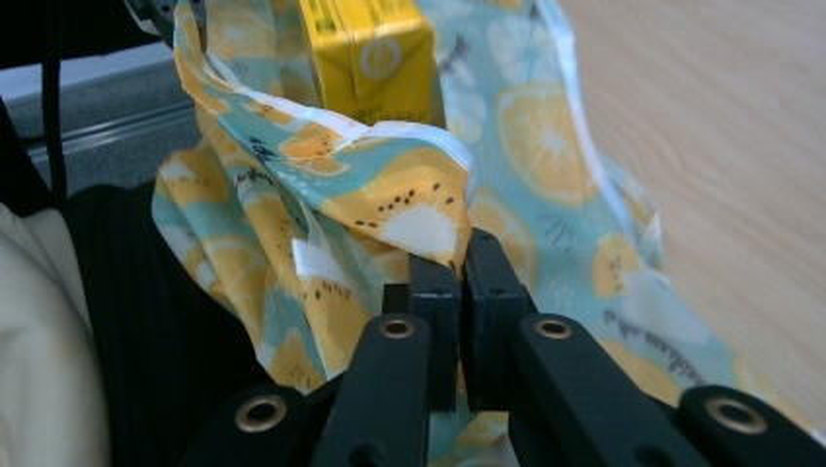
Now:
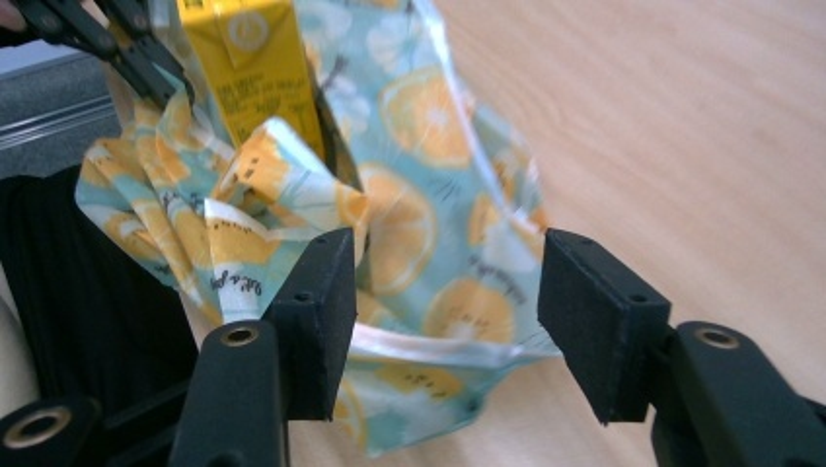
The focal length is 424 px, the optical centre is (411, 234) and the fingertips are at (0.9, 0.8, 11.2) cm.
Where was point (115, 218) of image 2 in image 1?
[195, 252]
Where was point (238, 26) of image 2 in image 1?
[371, 53]
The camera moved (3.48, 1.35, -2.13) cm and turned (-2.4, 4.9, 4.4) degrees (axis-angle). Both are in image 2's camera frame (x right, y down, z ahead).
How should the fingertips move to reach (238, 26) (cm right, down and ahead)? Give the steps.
In image 1: (371, 53)
Lens distortion: small
Without the rotation = (371, 53) rotated by (2.4, -4.9, -4.4) degrees = (318, 34)
Parallax in x = 318 - 238 = 80 px
Pixels from centre = 318 - 411 = -93 px
Depth = (focal length * move right - pixels from centre * move ahead) / parallax = (424 * 3.48 - (-93) * (-2.13)) / 80 = (1475.52 - 198.09) / 80 = 1277.43 / 80 = 16.0 cm
Right of the camera ~ -6.6 cm
Down from the camera ~ -8.0 cm
From the fingertips = (right, down, depth) - fingertips = (-6.6, -8.0, 16.0) - (0.9, 0.8, 11.2) = (-7.5, -8.8, 4.8) cm
Between the fingers? no
